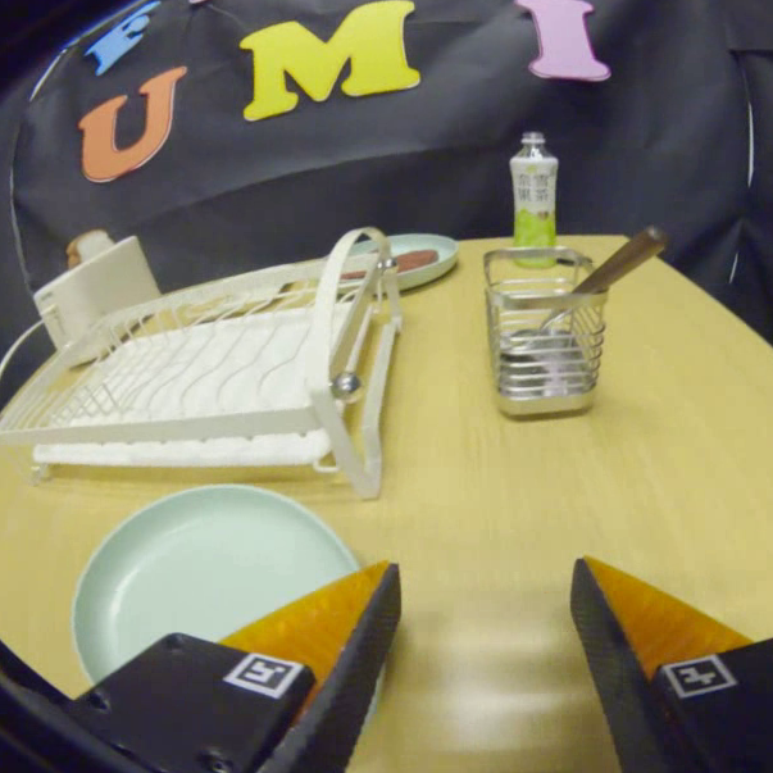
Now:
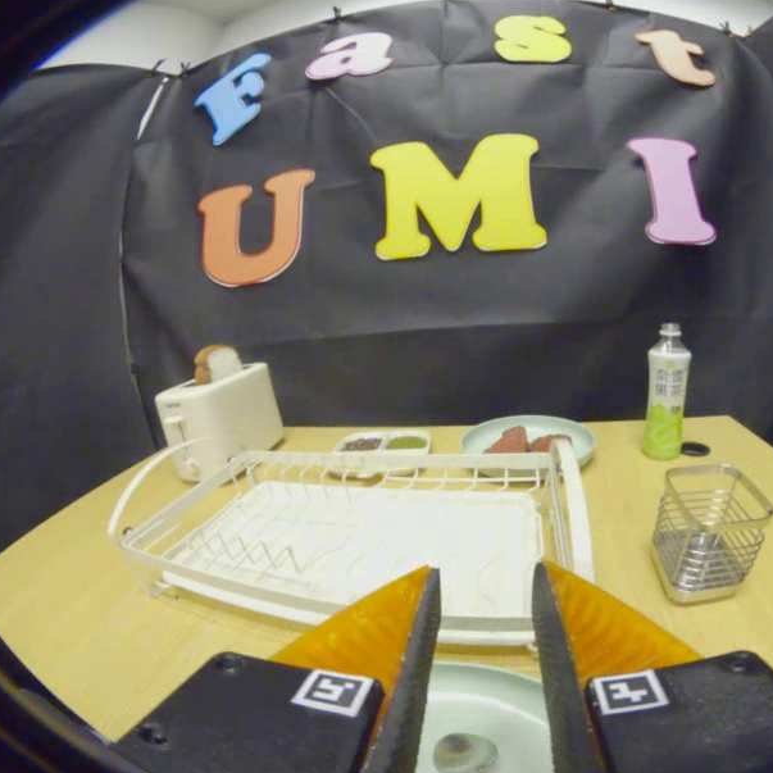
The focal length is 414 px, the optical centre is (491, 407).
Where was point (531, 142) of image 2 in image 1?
[407, 4]
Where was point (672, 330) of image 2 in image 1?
[535, 137]
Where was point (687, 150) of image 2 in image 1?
[584, 7]
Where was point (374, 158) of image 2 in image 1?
[244, 41]
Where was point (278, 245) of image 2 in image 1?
[151, 133]
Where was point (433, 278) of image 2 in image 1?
[302, 128]
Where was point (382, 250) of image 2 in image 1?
[250, 113]
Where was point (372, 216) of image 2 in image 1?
[240, 87]
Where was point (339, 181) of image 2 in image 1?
[209, 68]
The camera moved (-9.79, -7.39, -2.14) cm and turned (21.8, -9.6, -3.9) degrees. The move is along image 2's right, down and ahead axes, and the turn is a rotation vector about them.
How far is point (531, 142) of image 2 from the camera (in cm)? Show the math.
In image 1: (407, 4)
Lens distortion: too large to triangulate
Depth ≈ 67.1 cm
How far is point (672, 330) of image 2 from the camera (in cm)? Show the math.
In image 1: (535, 137)
Lens distortion: too large to triangulate
Depth ≈ 50.6 cm
